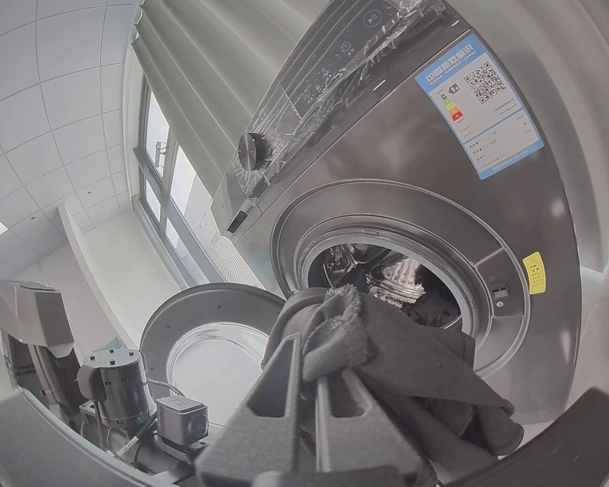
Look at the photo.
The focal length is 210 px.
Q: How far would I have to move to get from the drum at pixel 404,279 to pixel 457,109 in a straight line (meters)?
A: 0.582
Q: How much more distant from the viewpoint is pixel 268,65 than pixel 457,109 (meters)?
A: 0.494
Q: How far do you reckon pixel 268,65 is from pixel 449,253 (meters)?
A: 0.858
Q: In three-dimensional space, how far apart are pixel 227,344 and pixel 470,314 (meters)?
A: 0.447
